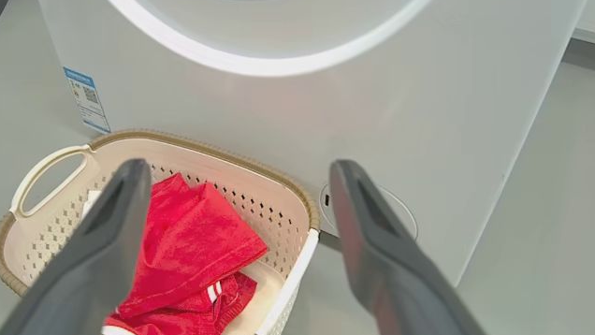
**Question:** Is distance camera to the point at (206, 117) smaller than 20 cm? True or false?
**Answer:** False

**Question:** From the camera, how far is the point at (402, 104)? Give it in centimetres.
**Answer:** 41.1 cm

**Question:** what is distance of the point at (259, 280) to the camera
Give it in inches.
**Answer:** 20.8 in

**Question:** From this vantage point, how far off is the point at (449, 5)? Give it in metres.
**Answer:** 0.346 m

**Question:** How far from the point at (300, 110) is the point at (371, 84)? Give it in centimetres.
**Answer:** 8.0 cm

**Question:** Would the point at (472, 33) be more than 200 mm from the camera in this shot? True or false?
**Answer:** True

